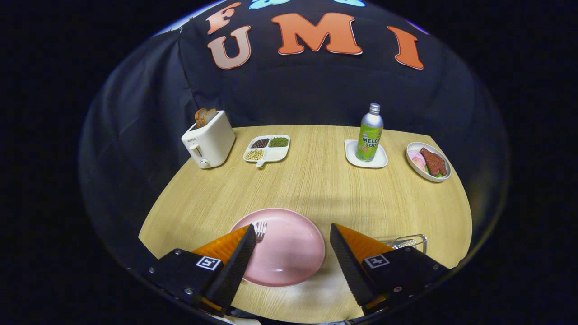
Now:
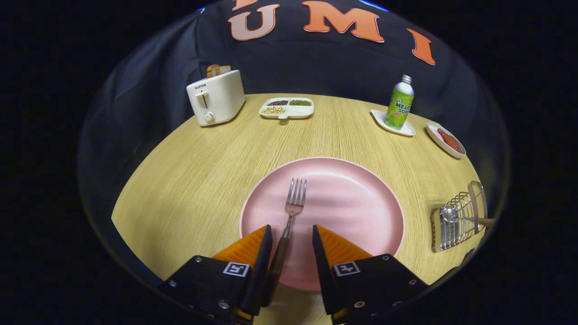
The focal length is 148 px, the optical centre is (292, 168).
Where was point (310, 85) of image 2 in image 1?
[294, 114]
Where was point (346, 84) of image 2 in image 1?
[327, 110]
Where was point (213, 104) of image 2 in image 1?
[206, 154]
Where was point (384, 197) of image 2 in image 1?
[317, 238]
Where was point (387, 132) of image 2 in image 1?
[354, 167]
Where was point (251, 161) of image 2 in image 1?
[235, 205]
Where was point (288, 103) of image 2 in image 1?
[268, 143]
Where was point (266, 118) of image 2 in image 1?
[249, 162]
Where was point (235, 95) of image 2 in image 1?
[222, 142]
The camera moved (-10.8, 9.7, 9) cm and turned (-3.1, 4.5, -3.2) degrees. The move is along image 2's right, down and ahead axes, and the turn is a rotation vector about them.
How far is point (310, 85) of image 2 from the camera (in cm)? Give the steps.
In image 1: (294, 114)
Lens distortion: too large to triangulate
Depth ≈ 58.5 cm
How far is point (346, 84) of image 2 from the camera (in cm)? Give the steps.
In image 1: (327, 110)
Lens distortion: too large to triangulate
Depth ≈ 52.9 cm
